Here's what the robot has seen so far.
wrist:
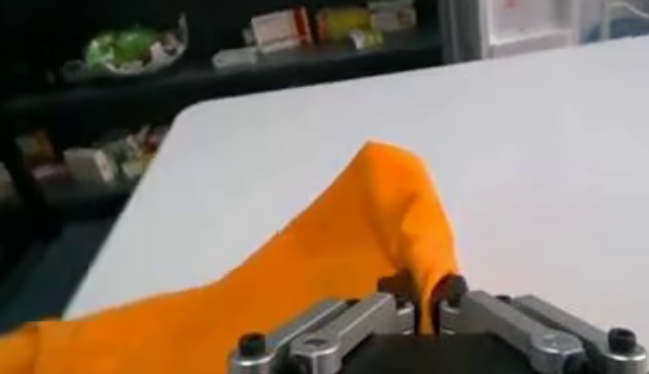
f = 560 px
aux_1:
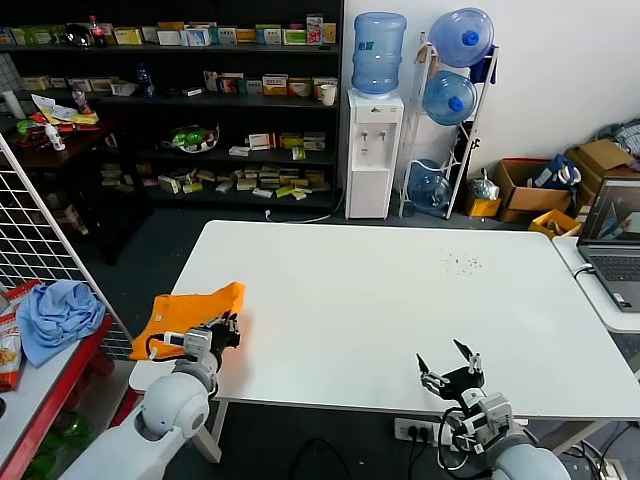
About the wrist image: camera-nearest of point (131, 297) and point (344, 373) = point (344, 373)
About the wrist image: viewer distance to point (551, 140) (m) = 0.46
